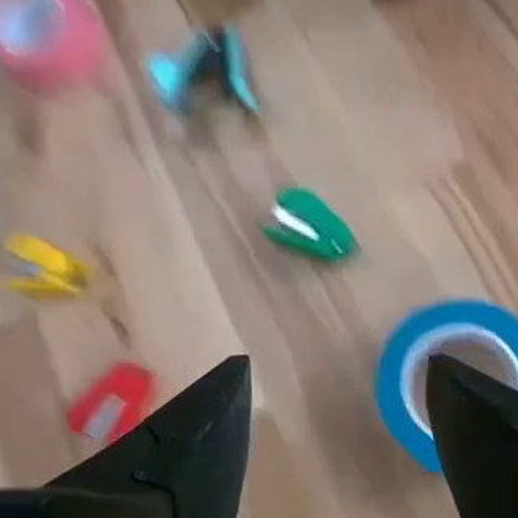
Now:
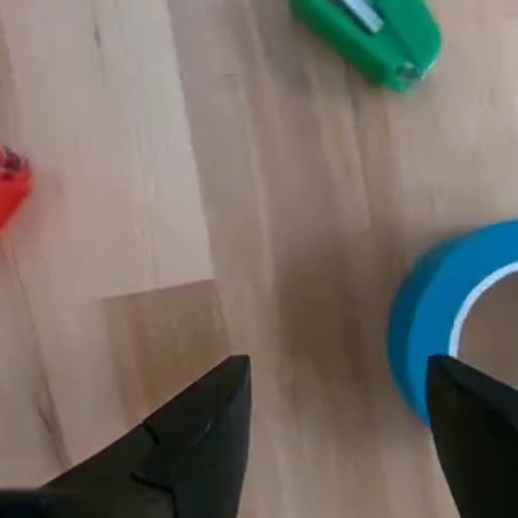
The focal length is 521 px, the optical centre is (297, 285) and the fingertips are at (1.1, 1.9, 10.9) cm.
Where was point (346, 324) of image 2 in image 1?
[357, 411]
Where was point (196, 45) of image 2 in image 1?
[226, 277]
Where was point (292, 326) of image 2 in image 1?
[321, 420]
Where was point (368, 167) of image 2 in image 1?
[341, 311]
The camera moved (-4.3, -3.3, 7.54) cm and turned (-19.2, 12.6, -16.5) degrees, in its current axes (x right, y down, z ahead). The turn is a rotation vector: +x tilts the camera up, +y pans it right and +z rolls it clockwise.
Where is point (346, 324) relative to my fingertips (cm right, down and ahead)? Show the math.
In image 1: (357, 411)
Lens distortion: small
Without the rotation = (357, 411) rotated by (19.2, -12.6, 16.5) degrees = (230, 231)
Parallax in x = 230 - 346 = -116 px
Pixels from centre = 230 - 297 = -67 px
Depth = (focal length × move right - pixels from centre × move ahead) / parallax = (521 × (-4.3) - (-67) × 7.54) / (-116) = (-2240.3 - (-505.18)) / (-116) = -1735.12 / (-116) = 15.0 cm
Right of the camera = (x - centre x) × depth / focal length = (346 - 297) × 15.0 / 521 = 1.4 cm
Down from the camera = (y - centre y) × depth / focal length = (324 - 285) × 15.0 / 521 = 1.1 cm
Offset = (right, down, depth) - fingertips = (1.4, 1.1, 15.0) - (1.1, 1.9, 10.9) = (0.3, -0.8, 4.1) cm
Would the fingertips close on that exact spot? no
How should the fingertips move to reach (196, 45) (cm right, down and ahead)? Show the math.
In image 1: (226, 277)
Lens distortion: small
Without the rotation = (226, 277) rotated by (19.2, -12.6, 16.5) degrees = (128, 49)
Parallax in x = 128 - 196 = -68 px
Pixels from centre = 128 - 297 = -169 px
Depth = (focal length × move right - pixels from centre × move ahead) / parallax = (521 × (-4.3) - (-169) × 7.54) / (-68) = (-2240.3 - (-1274.26)) / (-68) = -966.04 / (-68) = 14.2 cm
Right of the camera = (x - centre x) × depth / focal length = (196 - 297) × 14.2 / 521 = -2.8 cm
Down from the camera = (y - centre y) × depth / focal length = (45 - 285) × 14.2 / 521 = -6.5 cm
Offset = (right, down, depth) - fingertips = (-2.8, -6.5, 14.2) - (1.1, 1.9, 10.9) = (-3.9, -8.4, 3.3) cm
Would the fingertips close on that exact spot? no
